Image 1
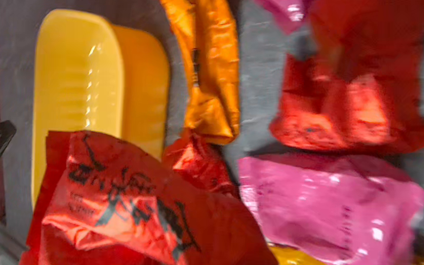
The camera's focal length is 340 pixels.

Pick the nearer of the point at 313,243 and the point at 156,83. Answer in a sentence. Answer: The point at 313,243 is closest.
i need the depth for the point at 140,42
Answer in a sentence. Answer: The camera is 29.5 centimeters from the point at 140,42.
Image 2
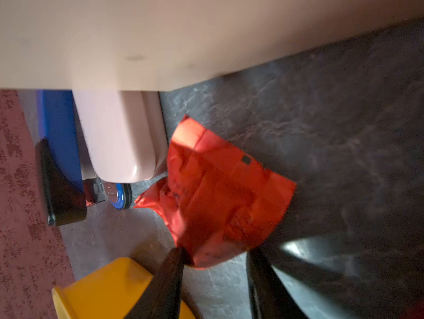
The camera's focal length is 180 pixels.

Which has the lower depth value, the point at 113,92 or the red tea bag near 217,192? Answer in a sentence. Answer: The red tea bag near 217,192 is in front.
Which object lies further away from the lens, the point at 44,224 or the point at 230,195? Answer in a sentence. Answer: I think the point at 44,224.
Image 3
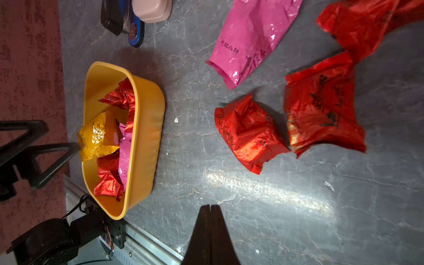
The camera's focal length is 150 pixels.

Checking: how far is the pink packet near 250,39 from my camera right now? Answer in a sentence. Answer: It's about 15.5 centimeters away.
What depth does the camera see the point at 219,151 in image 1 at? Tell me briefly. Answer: Estimated at 29.8 centimeters.
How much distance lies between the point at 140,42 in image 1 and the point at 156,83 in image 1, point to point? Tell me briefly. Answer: Close to 3.7 centimeters.
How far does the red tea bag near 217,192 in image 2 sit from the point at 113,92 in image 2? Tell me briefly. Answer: Somewhere around 7.8 centimeters.
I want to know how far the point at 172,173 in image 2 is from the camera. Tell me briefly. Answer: Somewhere near 8.9 centimeters.
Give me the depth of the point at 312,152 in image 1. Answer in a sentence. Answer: That's 23.2 centimeters.
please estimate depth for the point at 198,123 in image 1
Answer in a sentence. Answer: It's about 28.9 centimeters away.
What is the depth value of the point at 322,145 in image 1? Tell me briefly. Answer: 21.2 centimeters, roughly.
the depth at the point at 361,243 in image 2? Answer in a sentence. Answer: I'd estimate 6.9 centimeters.
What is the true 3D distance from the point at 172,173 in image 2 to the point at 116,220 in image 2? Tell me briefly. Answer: Around 16.7 centimeters.
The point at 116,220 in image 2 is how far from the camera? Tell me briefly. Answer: 21.3 centimeters, roughly.
